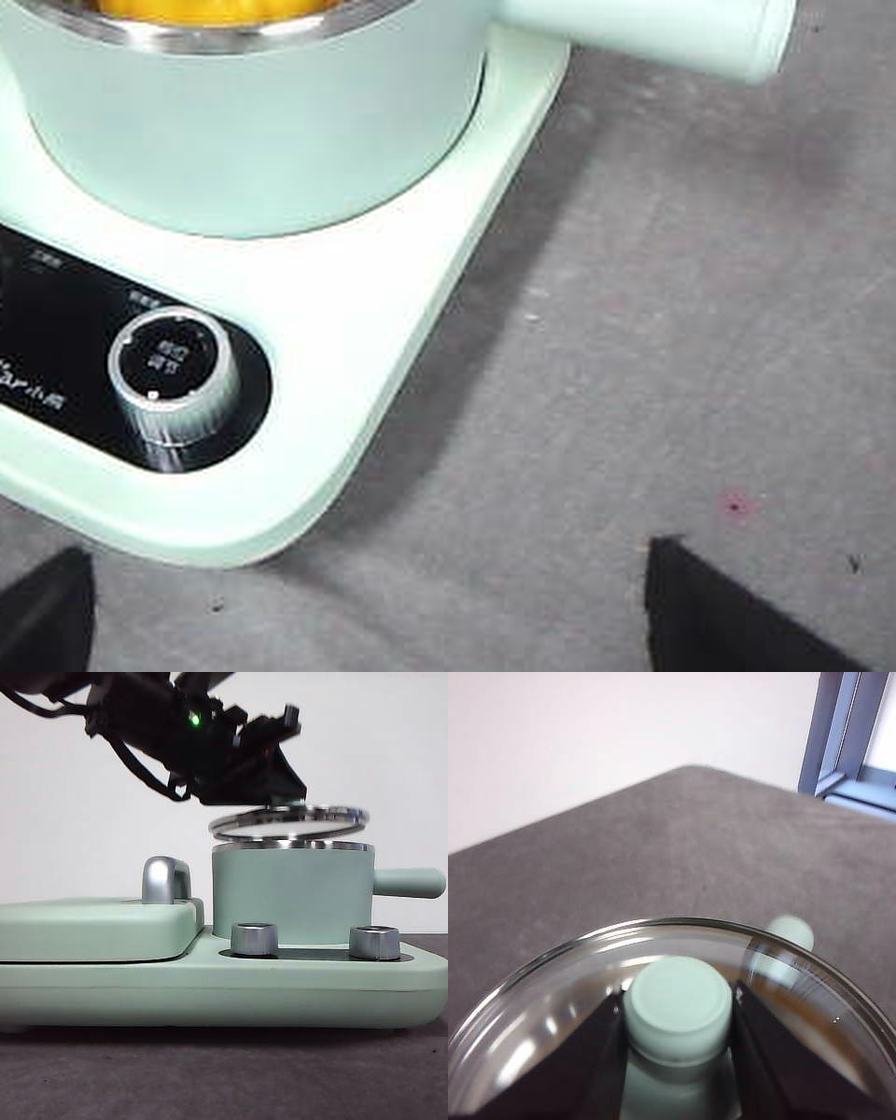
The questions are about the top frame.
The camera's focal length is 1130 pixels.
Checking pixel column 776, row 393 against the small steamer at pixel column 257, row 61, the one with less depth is the small steamer at pixel column 257, row 61.
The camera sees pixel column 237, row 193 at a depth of 12.7 inches.
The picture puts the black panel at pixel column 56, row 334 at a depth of 12.6 inches.
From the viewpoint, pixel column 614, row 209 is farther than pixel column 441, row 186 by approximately 2.8 inches.
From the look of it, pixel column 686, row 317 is 15.9 inches from the camera.
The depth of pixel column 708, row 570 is 4.5 inches.
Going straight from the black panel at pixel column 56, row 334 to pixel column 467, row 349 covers 5.5 inches.
